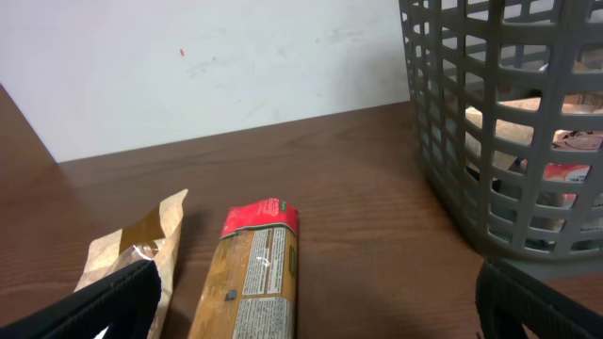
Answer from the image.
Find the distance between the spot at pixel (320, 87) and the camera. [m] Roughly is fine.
About 0.60 meters
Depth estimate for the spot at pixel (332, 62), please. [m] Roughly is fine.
About 0.57 meters
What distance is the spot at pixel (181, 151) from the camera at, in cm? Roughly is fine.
About 60 centimeters
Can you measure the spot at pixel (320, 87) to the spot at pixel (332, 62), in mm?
About 51 millimeters
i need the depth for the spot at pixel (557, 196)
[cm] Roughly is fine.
About 20 centimeters
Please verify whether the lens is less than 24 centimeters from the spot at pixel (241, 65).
Nope
